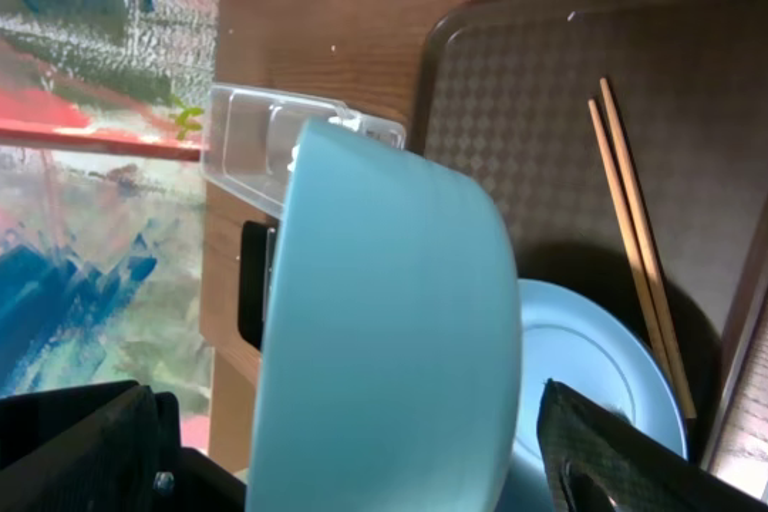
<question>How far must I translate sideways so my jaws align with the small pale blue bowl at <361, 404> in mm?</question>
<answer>2mm to the right</answer>
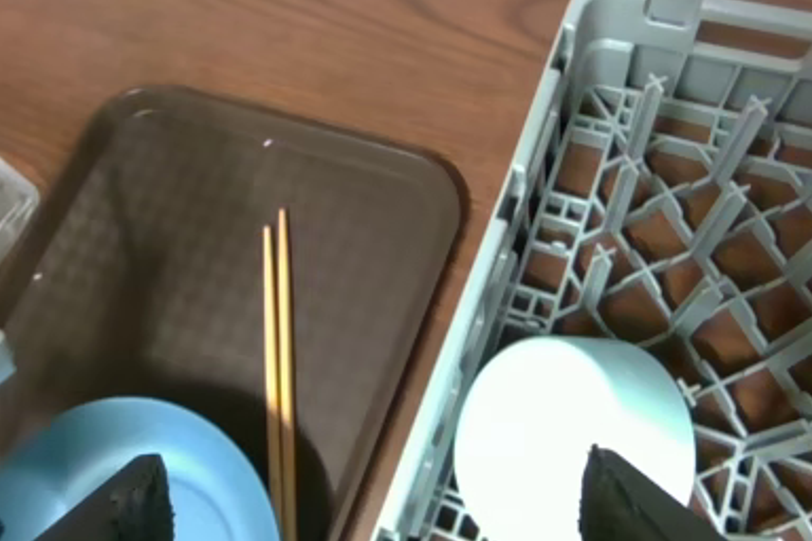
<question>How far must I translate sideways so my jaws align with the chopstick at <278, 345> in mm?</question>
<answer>70mm to the left</answer>
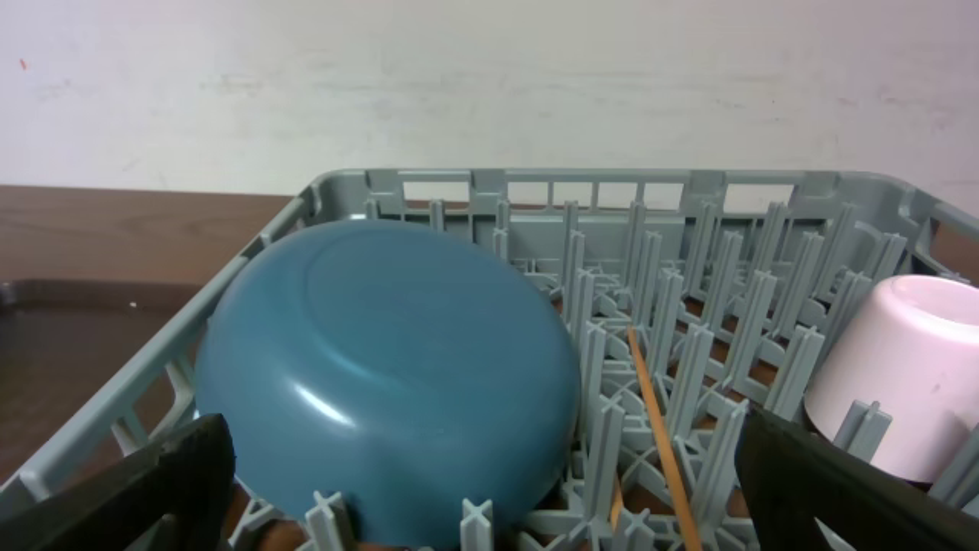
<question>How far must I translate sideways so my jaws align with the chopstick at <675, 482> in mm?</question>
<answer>98mm to the right</answer>
